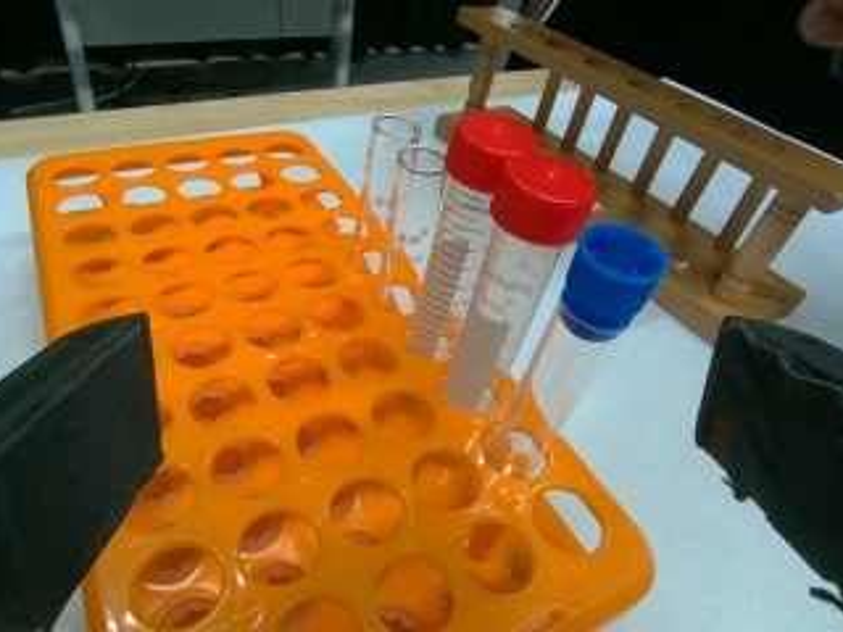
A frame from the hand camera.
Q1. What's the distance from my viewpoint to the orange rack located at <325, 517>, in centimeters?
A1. approx. 13.5 cm

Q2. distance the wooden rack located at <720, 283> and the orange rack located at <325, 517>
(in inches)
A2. approx. 9.4 in

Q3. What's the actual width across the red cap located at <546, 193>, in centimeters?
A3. approx. 2.0 cm

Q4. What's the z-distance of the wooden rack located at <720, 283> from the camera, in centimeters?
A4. approx. 27.7 cm

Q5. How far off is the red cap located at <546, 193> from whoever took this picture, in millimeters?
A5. approx. 116 mm

